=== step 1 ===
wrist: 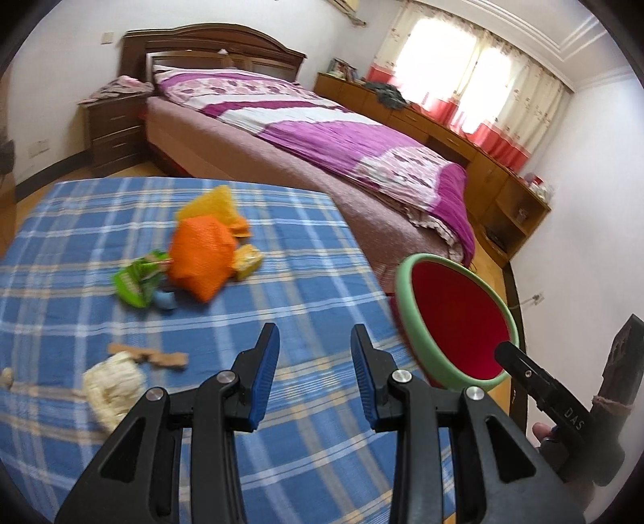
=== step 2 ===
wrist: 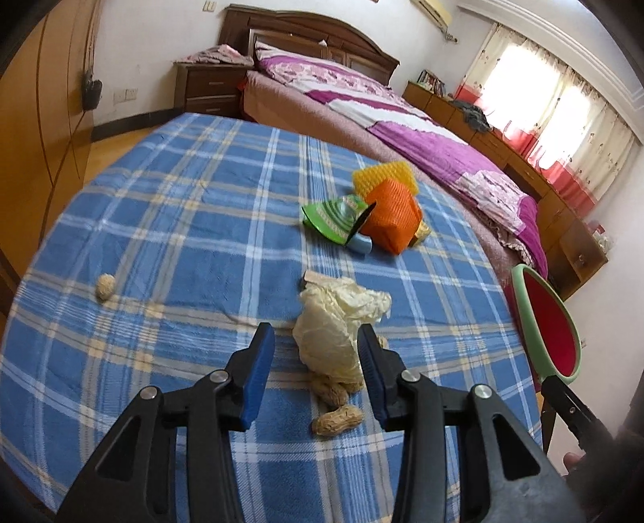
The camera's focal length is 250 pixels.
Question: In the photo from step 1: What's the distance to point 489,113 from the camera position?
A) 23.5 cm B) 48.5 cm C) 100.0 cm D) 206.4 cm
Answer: D

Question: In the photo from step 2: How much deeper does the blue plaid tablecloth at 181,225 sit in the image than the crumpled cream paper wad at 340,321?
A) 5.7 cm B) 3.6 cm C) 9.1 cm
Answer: A

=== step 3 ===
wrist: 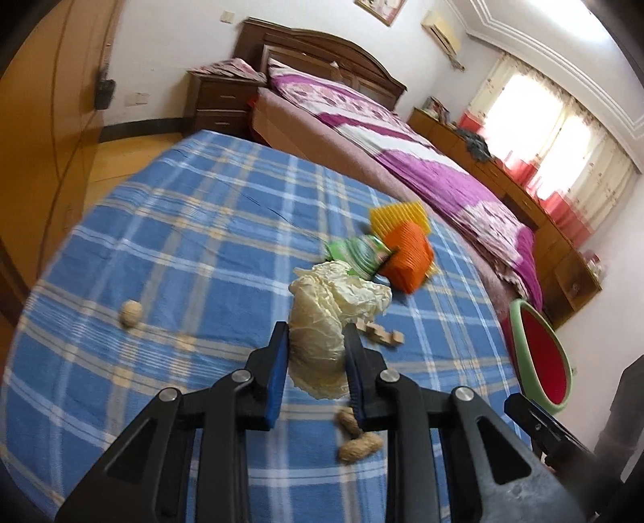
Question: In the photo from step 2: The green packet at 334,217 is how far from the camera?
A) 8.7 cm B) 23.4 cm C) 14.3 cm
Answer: B

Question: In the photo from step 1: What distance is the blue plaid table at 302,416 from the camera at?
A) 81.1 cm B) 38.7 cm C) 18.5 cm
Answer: C

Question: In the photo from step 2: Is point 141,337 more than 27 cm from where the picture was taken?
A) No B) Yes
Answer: A

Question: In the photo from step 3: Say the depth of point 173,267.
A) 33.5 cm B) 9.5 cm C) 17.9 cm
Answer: C

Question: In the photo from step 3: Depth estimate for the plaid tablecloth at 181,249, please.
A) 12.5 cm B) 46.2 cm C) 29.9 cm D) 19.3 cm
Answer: D

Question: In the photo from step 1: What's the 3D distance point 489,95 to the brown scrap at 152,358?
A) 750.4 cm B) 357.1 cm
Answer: B

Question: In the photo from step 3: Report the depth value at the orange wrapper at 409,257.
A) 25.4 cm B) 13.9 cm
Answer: A

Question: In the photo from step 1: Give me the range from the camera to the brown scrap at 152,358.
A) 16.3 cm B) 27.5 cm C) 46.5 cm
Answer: A

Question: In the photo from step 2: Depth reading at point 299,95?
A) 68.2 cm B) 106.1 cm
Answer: B

